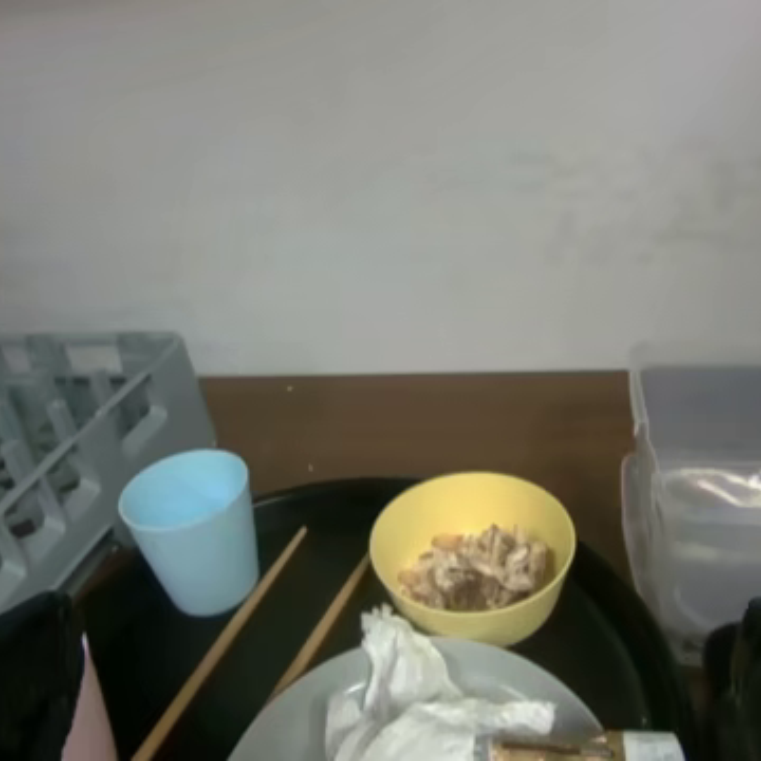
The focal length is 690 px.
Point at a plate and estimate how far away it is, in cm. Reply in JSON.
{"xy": [497, 675], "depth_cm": 35.9}
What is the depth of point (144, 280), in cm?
69.5
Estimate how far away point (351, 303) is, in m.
0.671
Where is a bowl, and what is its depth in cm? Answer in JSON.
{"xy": [455, 504], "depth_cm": 45.6}
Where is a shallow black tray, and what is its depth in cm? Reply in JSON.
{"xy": [601, 645], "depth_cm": 38.0}
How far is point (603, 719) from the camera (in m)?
0.343
